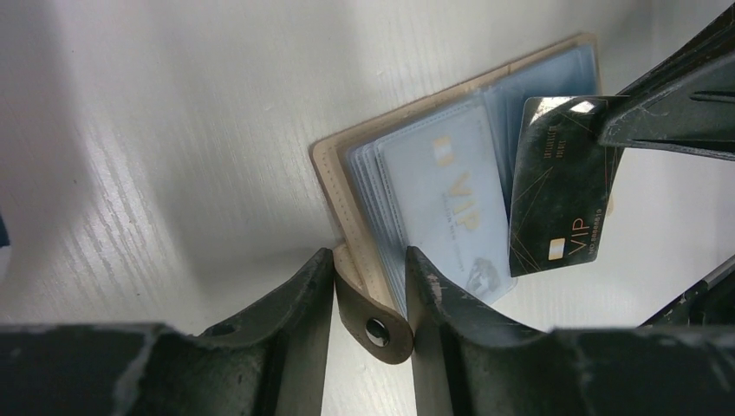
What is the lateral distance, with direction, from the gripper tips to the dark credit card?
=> right: 9.0 cm
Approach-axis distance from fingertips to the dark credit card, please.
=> 4.2 cm
